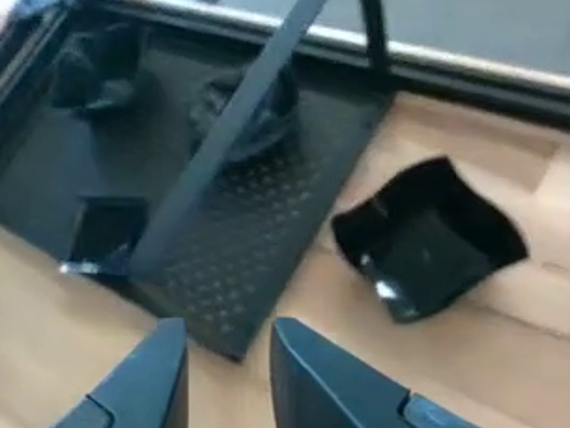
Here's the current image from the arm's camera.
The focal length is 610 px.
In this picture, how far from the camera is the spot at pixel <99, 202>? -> Looking through the camera, the spot at pixel <99, 202> is about 47.0 cm away.
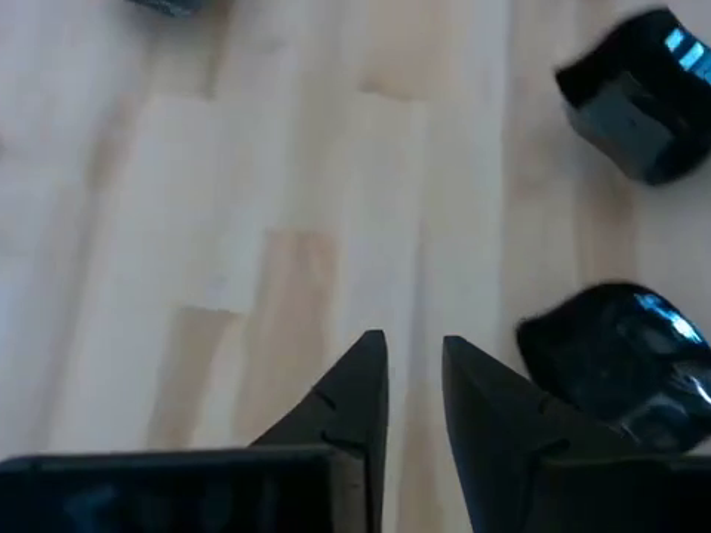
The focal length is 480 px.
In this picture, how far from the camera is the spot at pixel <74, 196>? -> Looking through the camera, the spot at pixel <74, 196> is about 28.3 cm away.
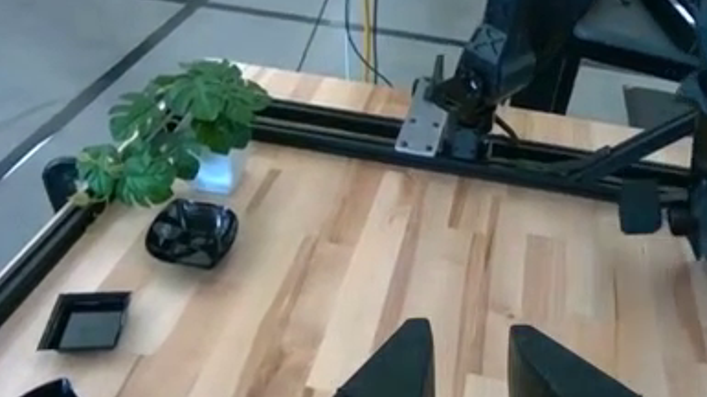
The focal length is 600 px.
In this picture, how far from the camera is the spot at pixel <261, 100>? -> Looking through the camera, the spot at pixel <261, 100> is about 63.1 cm away.
